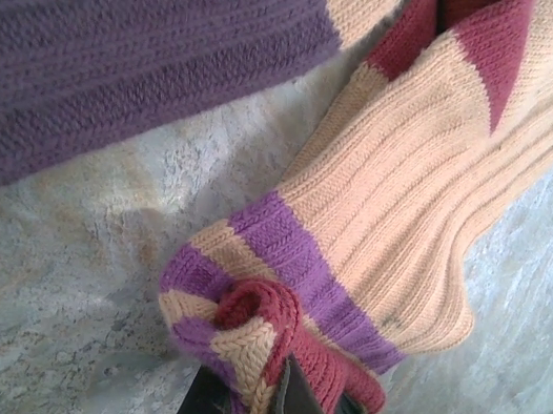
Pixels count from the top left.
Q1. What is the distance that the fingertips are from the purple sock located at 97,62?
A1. around 7.0 cm

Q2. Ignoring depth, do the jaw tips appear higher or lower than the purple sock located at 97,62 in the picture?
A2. lower

